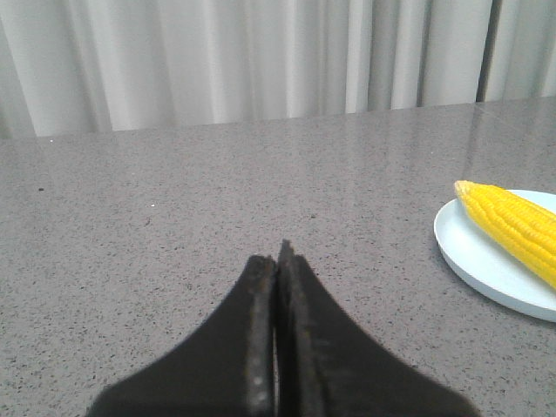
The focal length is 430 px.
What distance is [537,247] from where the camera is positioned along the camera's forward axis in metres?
0.34

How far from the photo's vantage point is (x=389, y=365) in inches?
2.75

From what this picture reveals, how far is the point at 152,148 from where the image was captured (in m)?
0.66

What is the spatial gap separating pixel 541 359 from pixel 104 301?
0.33 m

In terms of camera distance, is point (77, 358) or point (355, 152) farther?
point (355, 152)

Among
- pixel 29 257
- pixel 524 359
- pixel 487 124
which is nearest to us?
pixel 524 359

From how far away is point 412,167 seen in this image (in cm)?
56.4

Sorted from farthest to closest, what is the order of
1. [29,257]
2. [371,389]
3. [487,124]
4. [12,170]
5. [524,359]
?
[487,124], [12,170], [29,257], [524,359], [371,389]

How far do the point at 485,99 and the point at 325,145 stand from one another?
1.198 ft

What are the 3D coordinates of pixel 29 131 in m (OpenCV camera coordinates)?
(-0.426, -0.132, 0.734)

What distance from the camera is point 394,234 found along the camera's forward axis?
1.412 feet

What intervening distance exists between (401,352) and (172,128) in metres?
0.56

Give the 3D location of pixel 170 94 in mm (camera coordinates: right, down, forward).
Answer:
(-188, -199, 739)

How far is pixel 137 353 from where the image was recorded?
0.32 metres

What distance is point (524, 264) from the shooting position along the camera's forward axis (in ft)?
1.19

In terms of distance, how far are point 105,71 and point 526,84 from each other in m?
0.75

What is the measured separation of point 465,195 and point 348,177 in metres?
0.16

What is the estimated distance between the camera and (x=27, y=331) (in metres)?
0.34

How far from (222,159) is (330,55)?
0.28 meters

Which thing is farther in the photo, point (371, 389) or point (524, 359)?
point (524, 359)

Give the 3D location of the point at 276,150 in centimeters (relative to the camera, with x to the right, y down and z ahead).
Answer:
(-0.2, -8.8, 63.8)

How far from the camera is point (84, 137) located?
71.9cm

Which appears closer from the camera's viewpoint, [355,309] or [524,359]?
[524,359]
